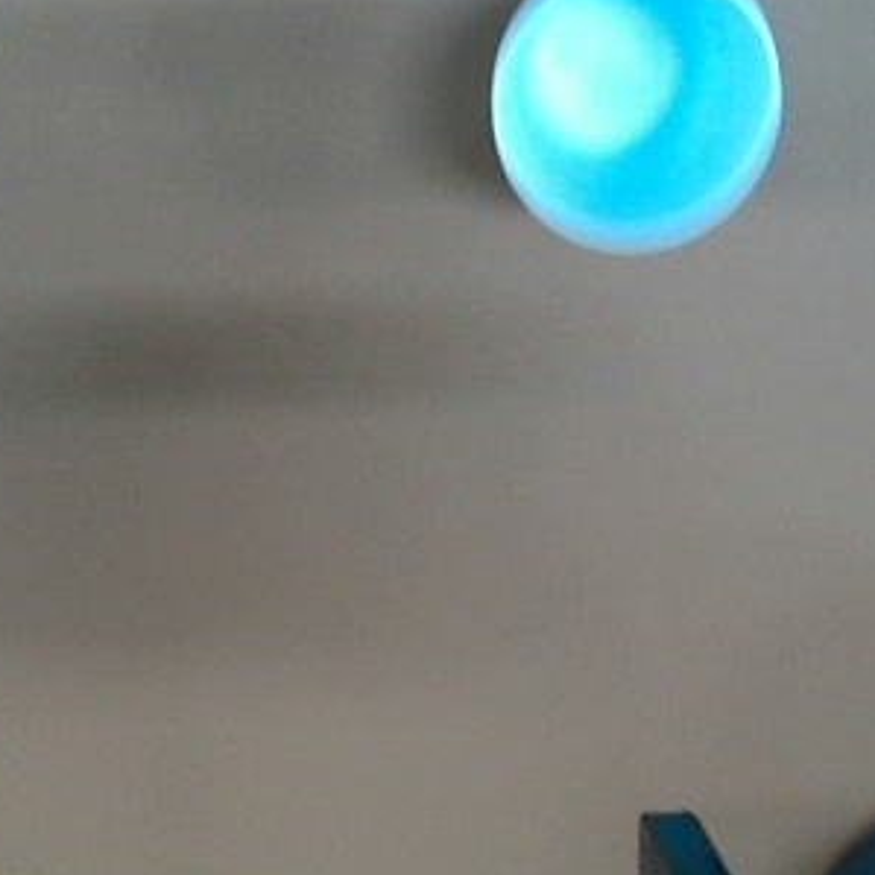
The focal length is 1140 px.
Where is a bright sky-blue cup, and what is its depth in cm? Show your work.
Position in the image: (633, 62)
Edges: (493, 98), (779, 98)
Apparent size = 779 − 493 = 286 px
Physical size ≈ 8.4 cm
Distance from the camera = focal length × physical size / apparent size = 1140 × 8.4 / 286 = 33.5 cm
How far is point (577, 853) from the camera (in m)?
0.502
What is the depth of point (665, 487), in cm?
43.3
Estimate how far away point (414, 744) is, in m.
0.487
